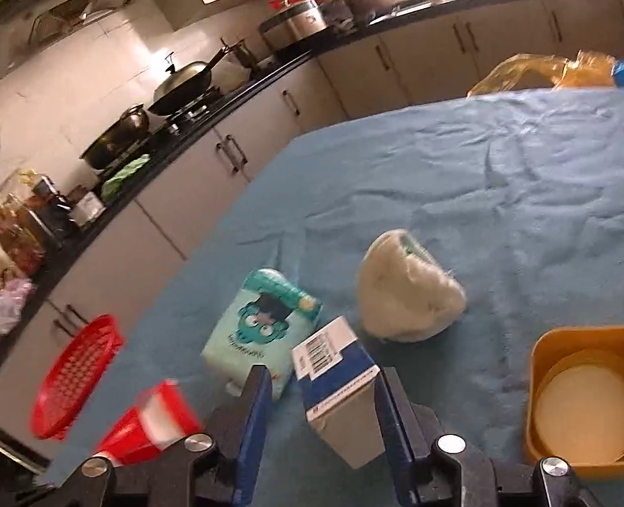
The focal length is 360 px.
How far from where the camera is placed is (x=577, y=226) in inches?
7.51

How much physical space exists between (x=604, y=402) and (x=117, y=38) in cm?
197.5

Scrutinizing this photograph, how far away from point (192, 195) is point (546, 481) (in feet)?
3.852

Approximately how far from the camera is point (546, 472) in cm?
5.8

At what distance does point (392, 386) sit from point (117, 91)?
1763 mm

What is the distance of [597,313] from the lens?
14.4 centimetres

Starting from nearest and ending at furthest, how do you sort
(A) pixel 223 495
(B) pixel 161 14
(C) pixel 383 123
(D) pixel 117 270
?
(A) pixel 223 495, (C) pixel 383 123, (D) pixel 117 270, (B) pixel 161 14

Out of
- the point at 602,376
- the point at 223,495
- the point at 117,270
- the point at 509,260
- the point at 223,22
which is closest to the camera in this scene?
the point at 223,495

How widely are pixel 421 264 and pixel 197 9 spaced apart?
183.2 cm

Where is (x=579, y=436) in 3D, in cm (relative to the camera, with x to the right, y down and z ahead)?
(11.8, 7.7, 10.5)

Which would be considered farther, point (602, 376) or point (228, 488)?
point (602, 376)

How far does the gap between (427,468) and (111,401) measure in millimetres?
329

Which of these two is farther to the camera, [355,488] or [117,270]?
[117,270]

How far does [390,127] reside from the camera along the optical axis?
0.449 m

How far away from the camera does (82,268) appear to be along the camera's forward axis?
830 mm

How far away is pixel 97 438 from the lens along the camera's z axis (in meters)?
0.257

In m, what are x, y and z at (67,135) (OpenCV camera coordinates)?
(-1.043, -0.528, 1.188)

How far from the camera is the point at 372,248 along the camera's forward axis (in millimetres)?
192

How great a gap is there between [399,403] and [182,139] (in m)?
1.161

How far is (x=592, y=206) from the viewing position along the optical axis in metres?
0.194

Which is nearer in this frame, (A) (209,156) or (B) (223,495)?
(B) (223,495)

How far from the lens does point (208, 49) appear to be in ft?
5.638

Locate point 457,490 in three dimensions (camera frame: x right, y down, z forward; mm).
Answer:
(31, 50, 59)
